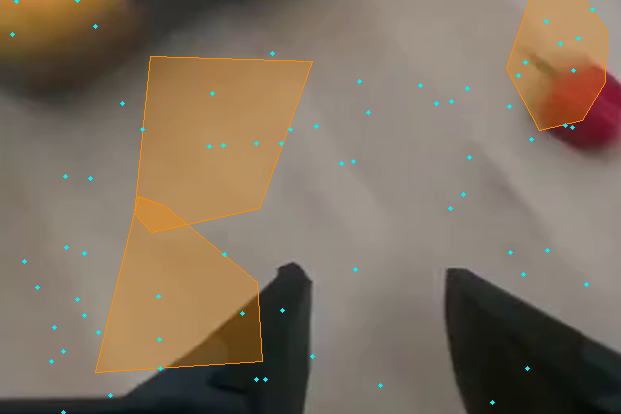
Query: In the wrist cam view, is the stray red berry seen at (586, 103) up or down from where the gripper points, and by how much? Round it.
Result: Up 0.02 metres
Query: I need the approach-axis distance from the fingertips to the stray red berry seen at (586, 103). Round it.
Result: Roughly 0.10 metres
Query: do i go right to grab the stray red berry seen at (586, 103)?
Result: Yep
